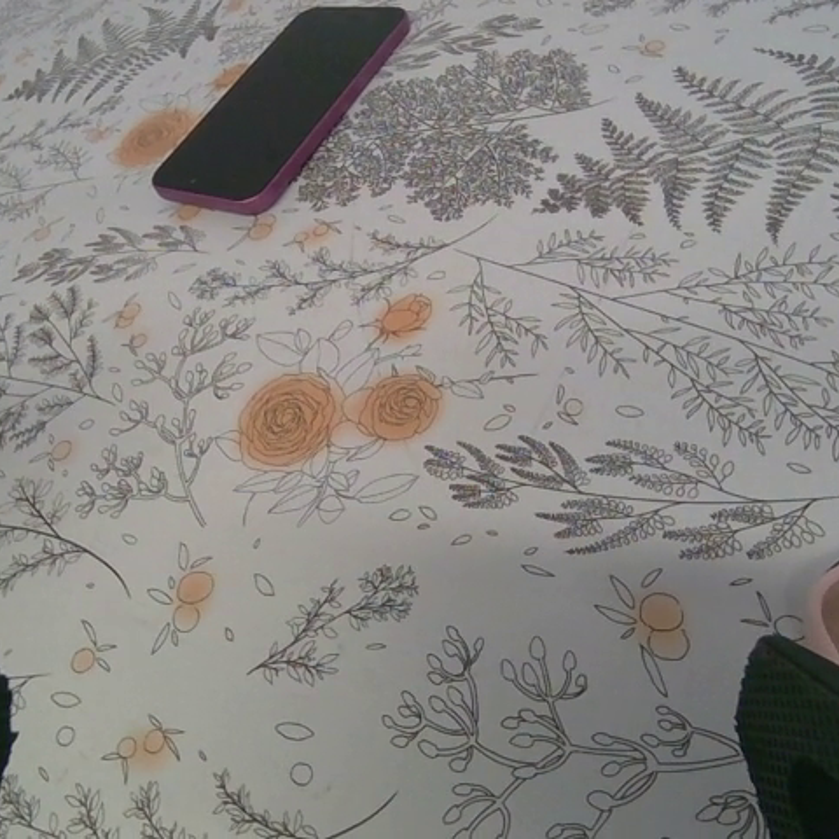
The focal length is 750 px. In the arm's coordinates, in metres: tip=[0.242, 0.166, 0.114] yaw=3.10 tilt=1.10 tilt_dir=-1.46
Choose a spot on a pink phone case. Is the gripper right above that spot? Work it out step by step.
Pink phone case: pixel (261, 201)
Going straight down, the gripper lands at: (518, 822)
Error right in the picture: about -0.082 m
Error up in the picture: about 0.244 m
Picture right, in the arm's axes = (cos(yaw), sin(yaw)) = (cos(3.10), sin(3.10)) = (-0.999, 0.042)
Picture up, in the arm's axes = (-sin(yaw), cos(yaw)) = (-0.042, -0.999)
Move = error right * picture right + error up * picture up = -0.082 * (-0.999, 0.042) + 0.244 * (-0.042, -0.999) = (0.072, -0.247) m
Target = tip + move = (0.242, 0.166) + (0.072, -0.247) = (0.314, -0.081) m
Length of the move = sqrt(0.072^2 + (-0.247)^2) = 0.257 m
Lined up (within 0.02 m)? 0.257 >= 0.02, so no
